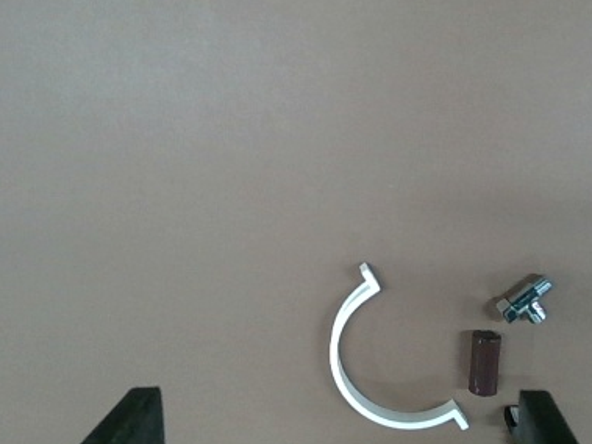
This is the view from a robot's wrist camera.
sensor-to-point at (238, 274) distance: 63.5 centimetres
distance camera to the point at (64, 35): 61.4 centimetres
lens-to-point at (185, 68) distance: 60.7 centimetres
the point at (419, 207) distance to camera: 60.5 centimetres
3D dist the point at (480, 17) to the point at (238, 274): 35.4 centimetres
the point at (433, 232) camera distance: 60.7 centimetres
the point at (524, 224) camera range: 59.6 centimetres
